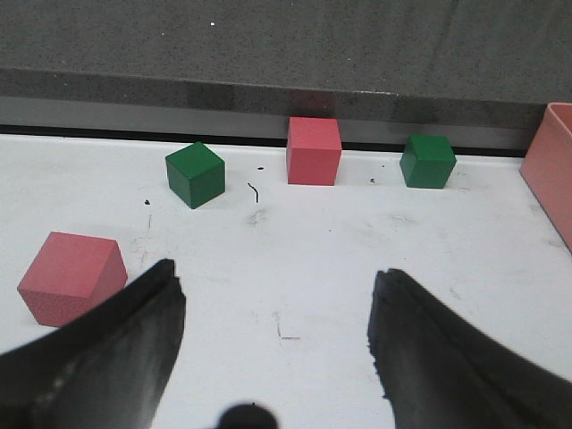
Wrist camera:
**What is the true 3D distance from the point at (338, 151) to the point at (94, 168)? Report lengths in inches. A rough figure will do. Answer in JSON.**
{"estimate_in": 12}

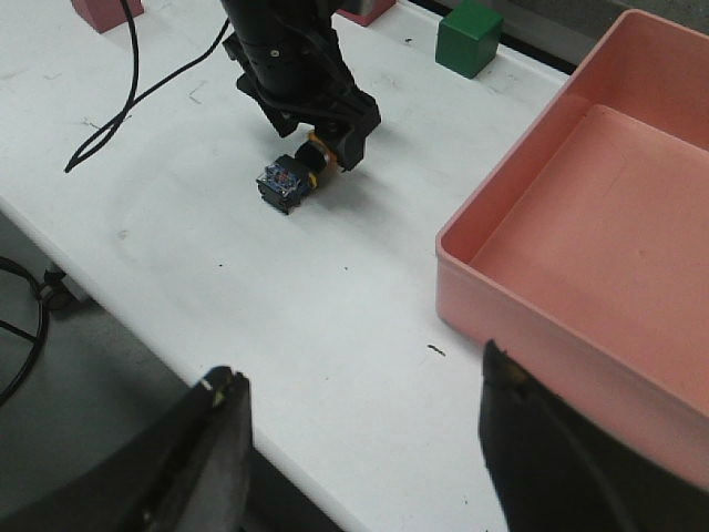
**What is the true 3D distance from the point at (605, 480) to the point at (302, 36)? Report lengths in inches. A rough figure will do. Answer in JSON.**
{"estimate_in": 14}

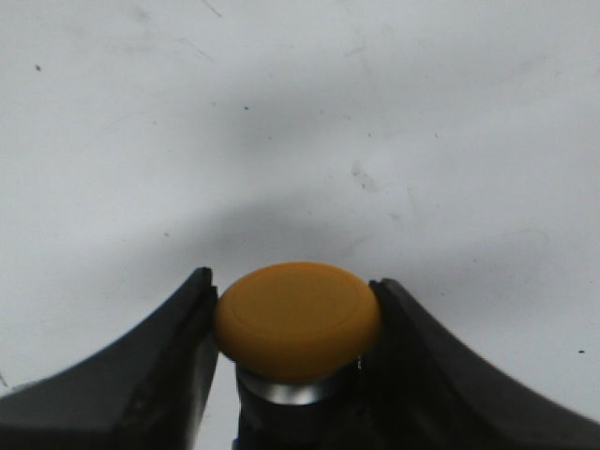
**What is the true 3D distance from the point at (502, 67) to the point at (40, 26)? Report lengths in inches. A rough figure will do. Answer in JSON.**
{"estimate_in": 8}

